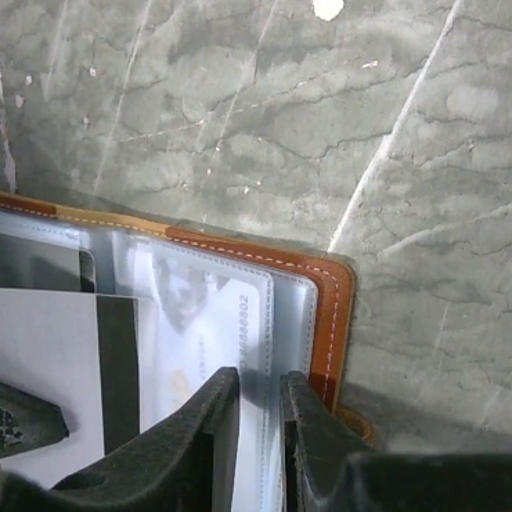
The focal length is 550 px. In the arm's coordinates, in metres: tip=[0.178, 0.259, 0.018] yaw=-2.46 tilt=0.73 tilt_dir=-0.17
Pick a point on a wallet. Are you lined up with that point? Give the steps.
Wallet: pixel (222, 299)
Spot straight below the gripper: (270, 375)
Error right in the picture ~ -0.015 m
Error up in the picture ~ 0.019 m
Picture right, in the arm's axes = (cos(yaw), sin(yaw)) = (cos(-2.46), sin(-2.46)) = (-0.777, -0.630)
Picture up, in the arm's axes = (-sin(yaw), cos(yaw)) = (0.630, -0.777)
Move = error right * picture right + error up * picture up = -0.015 * (-0.777, -0.630) + 0.019 * (0.630, -0.777) = (0.024, -0.005) m
Goal = tip + move = (0.178, 0.259) + (0.024, -0.005) = (0.202, 0.254) m
Distance to move = sqrt(0.024**2 + (-0.005)**2) = 0.025 m
Lined up (within 0.02 m)? 0.025 >= 0.02, so no
